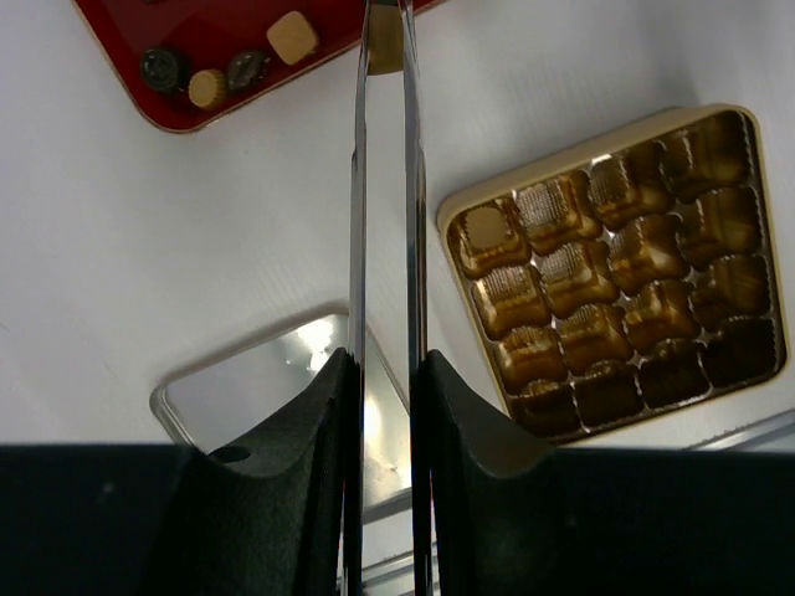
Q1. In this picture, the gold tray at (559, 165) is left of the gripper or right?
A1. I'm going with right.

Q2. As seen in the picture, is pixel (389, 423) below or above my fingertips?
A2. In the picture, pixel (389, 423) is below the fingertips.

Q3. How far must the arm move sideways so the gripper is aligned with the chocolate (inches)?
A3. Something like 3.3 inches left.

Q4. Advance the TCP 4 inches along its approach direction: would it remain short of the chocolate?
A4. Yep

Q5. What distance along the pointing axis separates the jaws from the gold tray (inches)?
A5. The gold tray: 6.0 inches.

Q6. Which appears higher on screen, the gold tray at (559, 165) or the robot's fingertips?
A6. The gold tray at (559, 165) is higher in the camera image.

